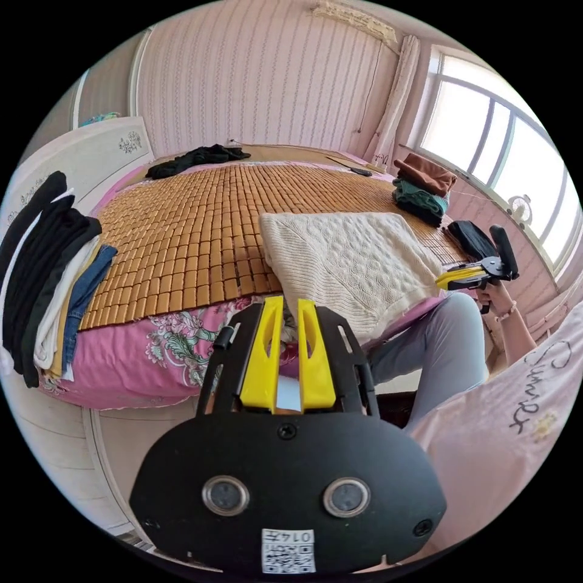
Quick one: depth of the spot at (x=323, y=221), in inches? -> Around 14.8 in.
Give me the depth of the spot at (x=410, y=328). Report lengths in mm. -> That's 583 mm.
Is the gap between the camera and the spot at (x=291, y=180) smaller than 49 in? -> yes
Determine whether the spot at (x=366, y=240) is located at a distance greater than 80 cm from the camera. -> no
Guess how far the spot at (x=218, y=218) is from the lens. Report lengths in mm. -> Roughly 442 mm from the viewpoint.
